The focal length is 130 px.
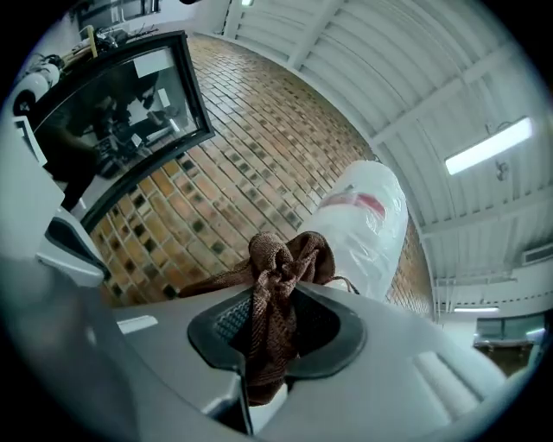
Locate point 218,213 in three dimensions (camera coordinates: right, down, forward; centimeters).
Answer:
(-22.5, -1.4, 45.9)

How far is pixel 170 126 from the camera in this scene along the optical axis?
0.275m

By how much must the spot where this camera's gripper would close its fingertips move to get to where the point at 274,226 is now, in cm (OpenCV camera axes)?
(-1.1, -1.6, 42.6)

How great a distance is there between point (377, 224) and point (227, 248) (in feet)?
1.470

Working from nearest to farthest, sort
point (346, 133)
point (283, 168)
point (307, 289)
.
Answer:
point (307, 289), point (283, 168), point (346, 133)

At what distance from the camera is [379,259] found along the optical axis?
0.189 m

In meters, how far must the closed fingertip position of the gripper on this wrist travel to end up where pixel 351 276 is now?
0.144

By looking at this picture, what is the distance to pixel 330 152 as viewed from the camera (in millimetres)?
801

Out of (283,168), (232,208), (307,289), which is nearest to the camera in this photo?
(307,289)

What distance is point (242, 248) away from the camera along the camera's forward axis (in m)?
0.465

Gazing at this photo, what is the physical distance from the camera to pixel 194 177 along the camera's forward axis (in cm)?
45.0

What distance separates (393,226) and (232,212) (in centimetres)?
49.3

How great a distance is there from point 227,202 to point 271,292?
0.446 meters

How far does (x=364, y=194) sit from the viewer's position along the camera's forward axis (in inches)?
10.40

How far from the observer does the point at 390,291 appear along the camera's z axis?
2.595 ft

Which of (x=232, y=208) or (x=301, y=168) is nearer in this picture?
(x=232, y=208)

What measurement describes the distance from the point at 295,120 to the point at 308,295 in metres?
0.985

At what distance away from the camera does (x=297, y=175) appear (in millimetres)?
640

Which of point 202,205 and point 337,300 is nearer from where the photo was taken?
point 337,300

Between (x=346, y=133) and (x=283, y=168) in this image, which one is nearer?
(x=283, y=168)

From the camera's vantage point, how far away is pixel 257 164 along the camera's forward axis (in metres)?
0.566

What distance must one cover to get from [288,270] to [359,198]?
246 millimetres

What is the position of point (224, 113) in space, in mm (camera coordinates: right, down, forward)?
(-297, -569, 569)

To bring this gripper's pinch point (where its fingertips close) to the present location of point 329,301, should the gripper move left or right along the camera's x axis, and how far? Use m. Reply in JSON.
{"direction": "right", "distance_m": 0.037}

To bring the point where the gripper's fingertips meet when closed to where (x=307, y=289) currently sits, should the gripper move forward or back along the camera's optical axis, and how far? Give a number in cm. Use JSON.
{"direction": "back", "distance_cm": 2.0}

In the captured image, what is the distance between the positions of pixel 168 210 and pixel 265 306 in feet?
1.638

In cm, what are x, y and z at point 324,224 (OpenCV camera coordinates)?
(9.0, 1.3, 24.9)
